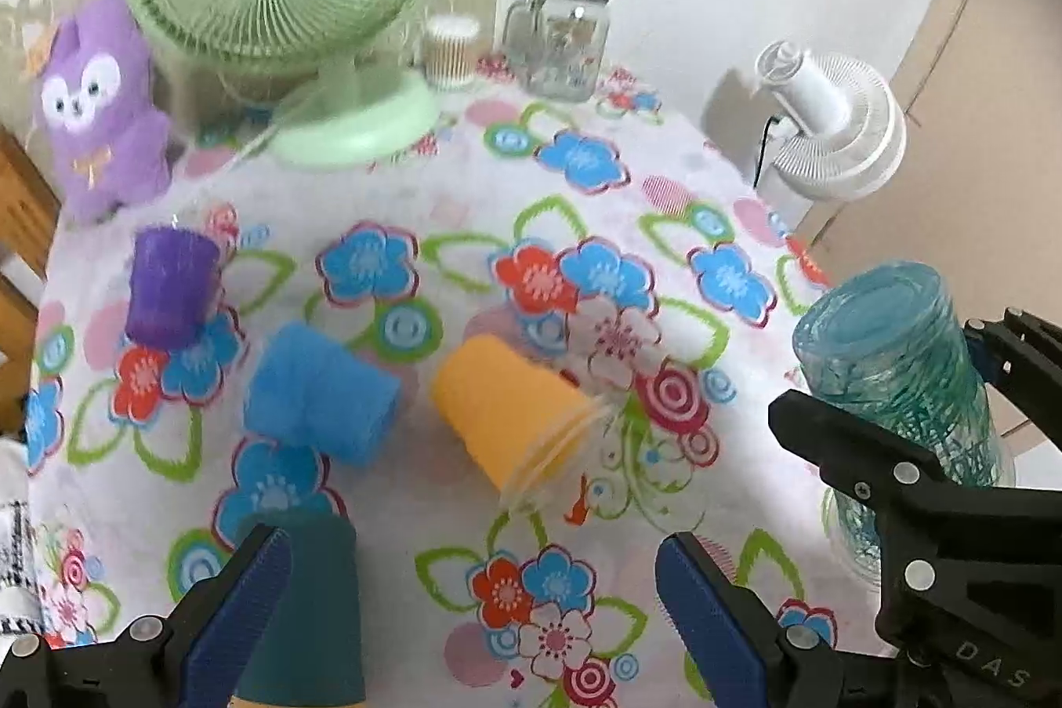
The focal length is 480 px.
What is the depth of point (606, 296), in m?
0.33
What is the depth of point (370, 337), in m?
0.31
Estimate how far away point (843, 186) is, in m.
0.53
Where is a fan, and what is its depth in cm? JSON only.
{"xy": [846, 150], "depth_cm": 50.1}
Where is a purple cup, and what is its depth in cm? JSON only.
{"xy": [175, 260], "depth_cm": 27.0}
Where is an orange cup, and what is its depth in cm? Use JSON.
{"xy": [520, 419], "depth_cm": 22.3}
